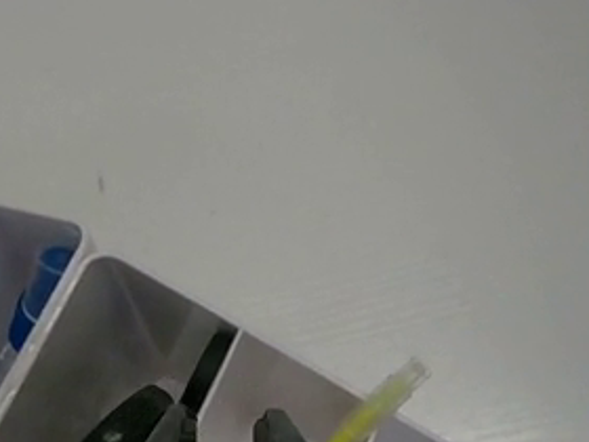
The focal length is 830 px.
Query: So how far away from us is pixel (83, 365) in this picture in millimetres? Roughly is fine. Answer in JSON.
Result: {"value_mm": 248}
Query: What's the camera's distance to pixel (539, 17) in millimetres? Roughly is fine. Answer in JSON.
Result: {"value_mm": 447}
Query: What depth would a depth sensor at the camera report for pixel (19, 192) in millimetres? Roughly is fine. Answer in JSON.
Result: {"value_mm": 397}
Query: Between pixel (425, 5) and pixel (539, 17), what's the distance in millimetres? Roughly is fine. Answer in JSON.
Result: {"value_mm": 58}
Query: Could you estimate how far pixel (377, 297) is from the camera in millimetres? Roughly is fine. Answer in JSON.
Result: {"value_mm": 379}
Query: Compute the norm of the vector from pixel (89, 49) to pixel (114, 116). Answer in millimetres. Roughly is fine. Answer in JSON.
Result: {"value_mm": 44}
